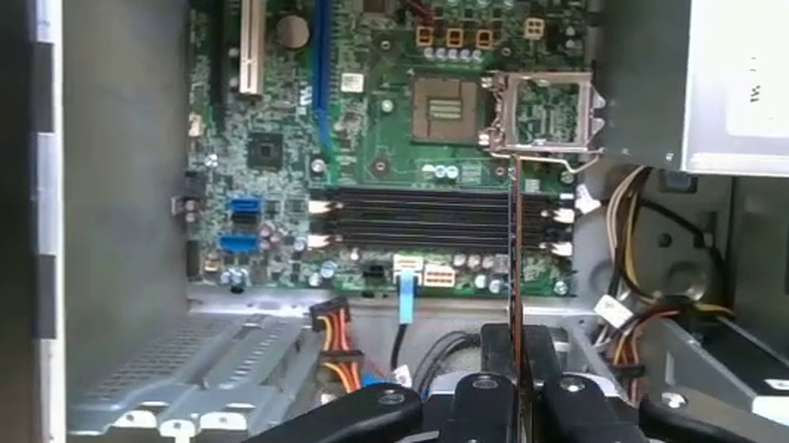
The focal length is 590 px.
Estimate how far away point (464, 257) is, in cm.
36.5
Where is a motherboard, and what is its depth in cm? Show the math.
Location: (376, 59)
Opposite edges: (189, 88), (593, 107)
Apparent span = √((593 - 189)² + (107 - 88)²) = 404 px
Real span ≈ 24.6 cm
Distance = focal length × real span / apparent span = 590 × 24.6 / 404 = 35.9 cm
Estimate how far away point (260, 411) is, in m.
0.245
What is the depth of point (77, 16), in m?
0.254
